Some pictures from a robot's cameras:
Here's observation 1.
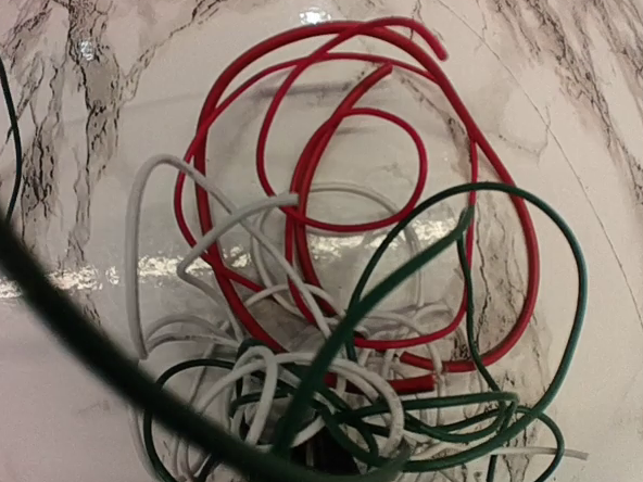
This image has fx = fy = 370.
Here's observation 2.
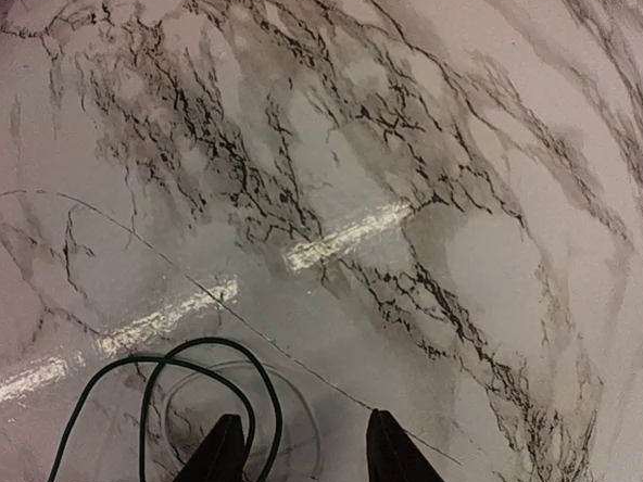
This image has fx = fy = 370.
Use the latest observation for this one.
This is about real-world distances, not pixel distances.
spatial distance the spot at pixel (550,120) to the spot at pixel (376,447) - 15.7 centimetres
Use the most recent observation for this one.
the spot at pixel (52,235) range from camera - 11.1 centimetres
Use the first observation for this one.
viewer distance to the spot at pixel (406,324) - 10.3 centimetres
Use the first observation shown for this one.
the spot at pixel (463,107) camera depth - 10.9 centimetres
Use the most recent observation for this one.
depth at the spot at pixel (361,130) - 13.3 centimetres
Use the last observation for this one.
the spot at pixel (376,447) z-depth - 8.7 centimetres
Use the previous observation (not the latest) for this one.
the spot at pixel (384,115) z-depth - 10.7 centimetres
